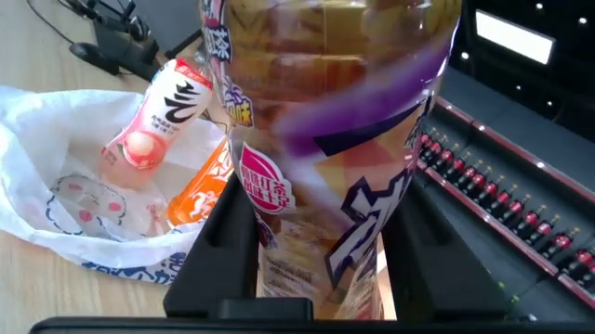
Question: If you read the photo like a line of English text, does the bag near (98, 222) come before or after the middle?
A: before
B: after
Answer: A

Question: If the bottle near (178, 94) were nudged away from the picture's centre line, which way would it travel, right or left?
A: right
B: left
Answer: B

